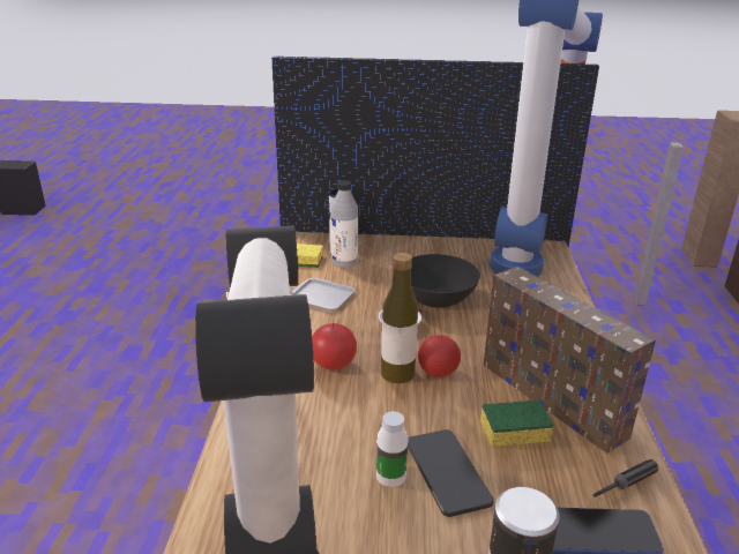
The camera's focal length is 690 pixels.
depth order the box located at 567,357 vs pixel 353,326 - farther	Pixel 353,326.
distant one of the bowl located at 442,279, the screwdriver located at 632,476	The bowl.
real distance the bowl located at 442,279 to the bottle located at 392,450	24in.
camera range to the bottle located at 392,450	37in.
